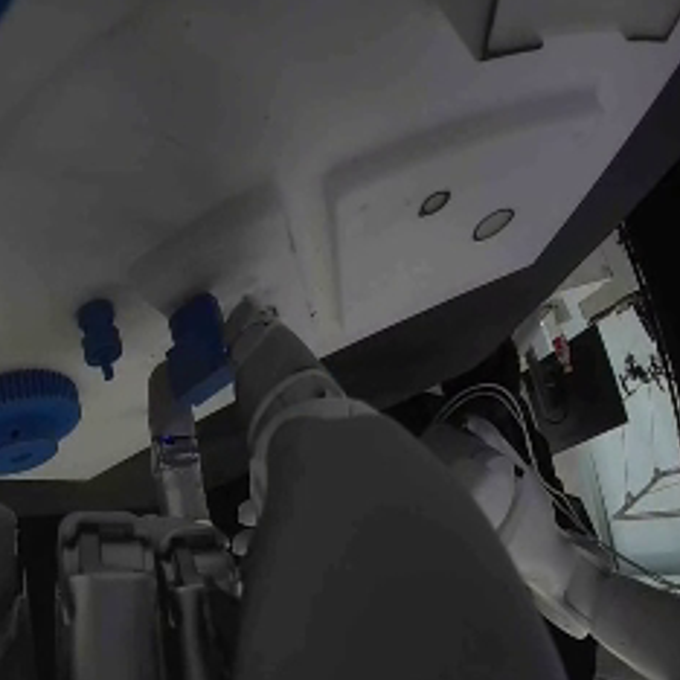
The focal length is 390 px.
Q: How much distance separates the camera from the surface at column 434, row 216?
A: 160 mm
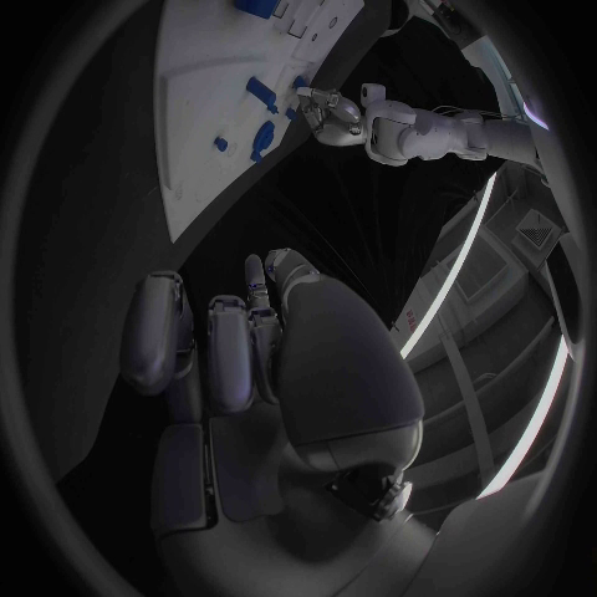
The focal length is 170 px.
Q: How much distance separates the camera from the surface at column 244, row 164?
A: 307 mm
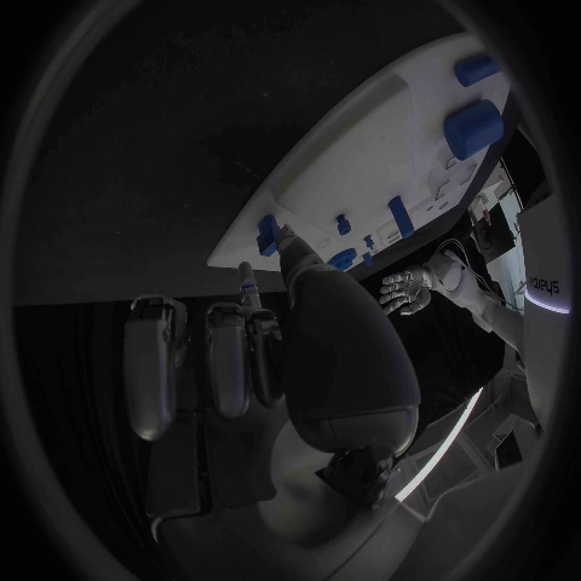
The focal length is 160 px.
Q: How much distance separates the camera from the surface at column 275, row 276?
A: 299 mm
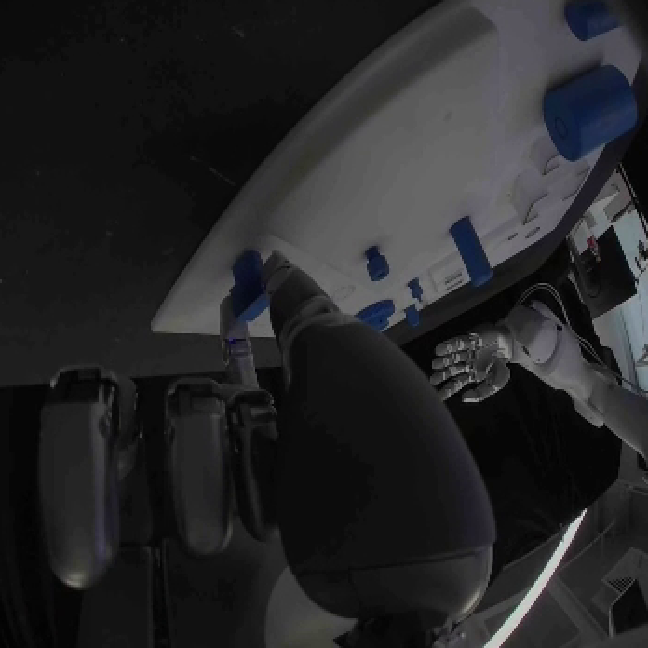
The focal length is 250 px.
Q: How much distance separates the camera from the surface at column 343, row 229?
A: 130 mm
